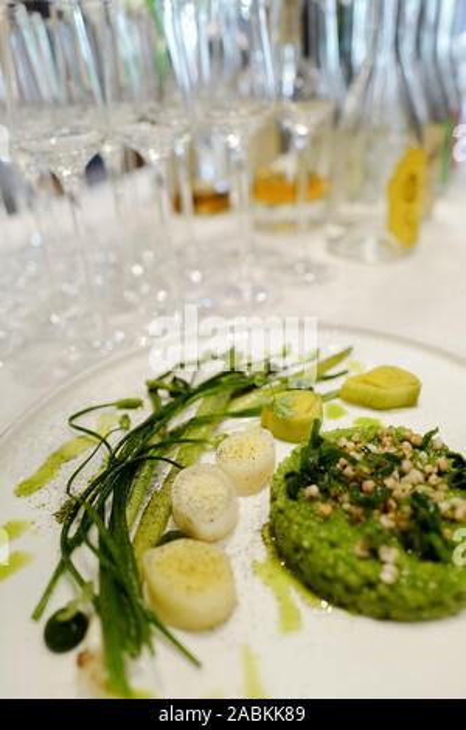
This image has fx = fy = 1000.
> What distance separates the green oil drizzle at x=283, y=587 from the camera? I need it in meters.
0.419
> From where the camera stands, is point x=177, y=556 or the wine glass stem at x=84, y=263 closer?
point x=177, y=556
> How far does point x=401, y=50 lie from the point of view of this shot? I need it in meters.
0.693
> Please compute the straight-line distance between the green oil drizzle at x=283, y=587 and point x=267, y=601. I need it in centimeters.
1.0
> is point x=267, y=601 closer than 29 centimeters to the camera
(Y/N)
N.
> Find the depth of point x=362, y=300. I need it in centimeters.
62.4
